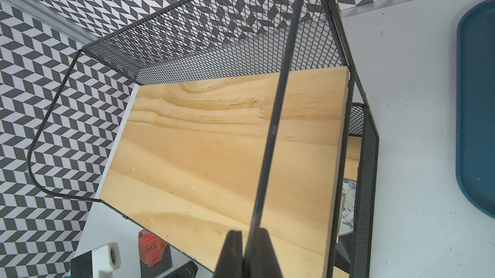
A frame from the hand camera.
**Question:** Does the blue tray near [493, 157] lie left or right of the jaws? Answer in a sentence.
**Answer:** Pretty sure it's right.

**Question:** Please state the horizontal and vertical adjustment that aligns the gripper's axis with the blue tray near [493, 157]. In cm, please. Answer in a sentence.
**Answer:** The gripper should go 26.1 cm right and 5.5 cm down.

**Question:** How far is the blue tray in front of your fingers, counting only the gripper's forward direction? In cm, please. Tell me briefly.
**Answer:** 12.0 cm along the approach axis.

